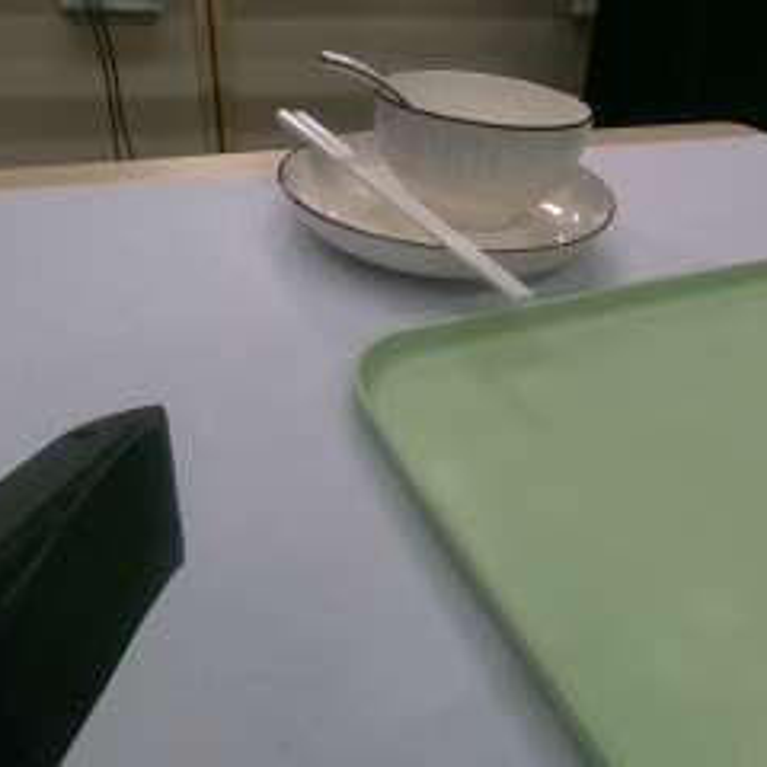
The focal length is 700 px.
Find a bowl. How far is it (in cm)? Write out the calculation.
Position in the image: (480, 139)
Opposite edges: (381, 150), (583, 150)
Size in pixels = 583 - 381 = 202 px
Physical size ≈ 10.1 cm
Depth = focal length · physical size / size in pixels = 700 · 10.1 / 202 = 35.0 cm
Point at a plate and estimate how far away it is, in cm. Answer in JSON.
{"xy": [346, 228], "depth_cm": 31.3}
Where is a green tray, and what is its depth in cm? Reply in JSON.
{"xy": [618, 426], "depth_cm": 25.9}
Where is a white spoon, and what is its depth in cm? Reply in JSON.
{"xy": [340, 62], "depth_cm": 33.6}
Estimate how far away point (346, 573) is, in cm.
19.5
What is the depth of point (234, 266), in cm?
33.7
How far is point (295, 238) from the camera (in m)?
0.368
